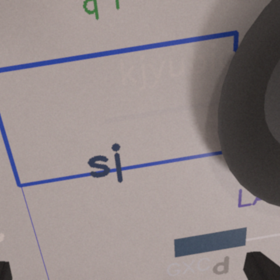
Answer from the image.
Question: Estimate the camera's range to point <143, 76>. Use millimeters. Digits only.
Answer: 232

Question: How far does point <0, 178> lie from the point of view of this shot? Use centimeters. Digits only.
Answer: 24.5

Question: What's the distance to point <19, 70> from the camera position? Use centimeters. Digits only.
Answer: 21.3

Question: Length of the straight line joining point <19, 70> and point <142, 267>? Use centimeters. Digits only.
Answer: 21.1

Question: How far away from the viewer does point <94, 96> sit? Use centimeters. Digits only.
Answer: 23.2

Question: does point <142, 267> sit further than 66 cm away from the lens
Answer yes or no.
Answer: no

